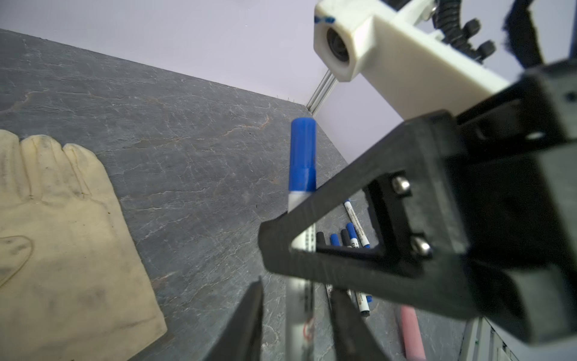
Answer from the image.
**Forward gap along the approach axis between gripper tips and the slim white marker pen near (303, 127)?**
About 3.4 cm.

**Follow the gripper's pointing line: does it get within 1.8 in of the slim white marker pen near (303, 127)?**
Nope.

